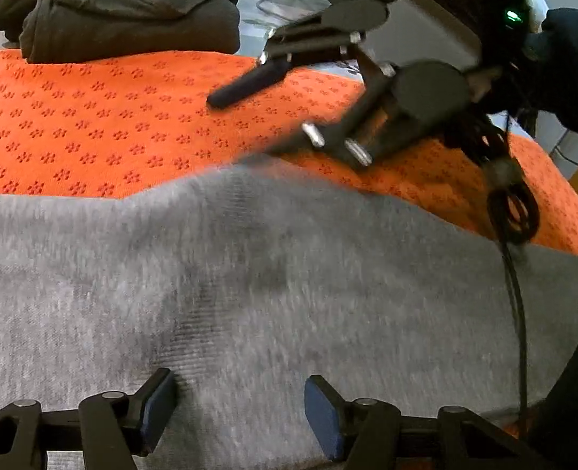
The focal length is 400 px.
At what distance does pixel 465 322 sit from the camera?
0.743ft

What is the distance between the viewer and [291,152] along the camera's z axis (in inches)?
9.02

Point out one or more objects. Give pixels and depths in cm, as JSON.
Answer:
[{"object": "tabletop", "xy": [76, 139], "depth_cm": 24.5}, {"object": "grey garment", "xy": [194, 289], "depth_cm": 17.6}]

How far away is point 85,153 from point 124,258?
4.29 inches

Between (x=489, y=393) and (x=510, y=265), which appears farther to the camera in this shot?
(x=510, y=265)

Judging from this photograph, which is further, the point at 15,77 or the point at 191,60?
the point at 191,60

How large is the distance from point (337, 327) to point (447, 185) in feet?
0.718

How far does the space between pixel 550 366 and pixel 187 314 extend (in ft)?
0.816

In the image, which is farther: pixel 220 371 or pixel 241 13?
pixel 241 13

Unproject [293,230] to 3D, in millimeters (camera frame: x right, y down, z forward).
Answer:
(2, -3, 212)

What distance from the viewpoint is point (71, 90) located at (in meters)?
0.283

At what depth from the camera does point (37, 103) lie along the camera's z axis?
26.3 cm

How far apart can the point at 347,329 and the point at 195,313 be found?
7.4 centimetres

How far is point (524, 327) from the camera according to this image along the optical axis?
0.799ft

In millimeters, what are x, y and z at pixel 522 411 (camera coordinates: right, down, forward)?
(147, 100, 199)

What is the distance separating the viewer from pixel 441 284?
0.237 meters

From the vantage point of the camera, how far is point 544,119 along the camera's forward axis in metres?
1.177

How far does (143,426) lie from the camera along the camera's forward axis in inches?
3.72
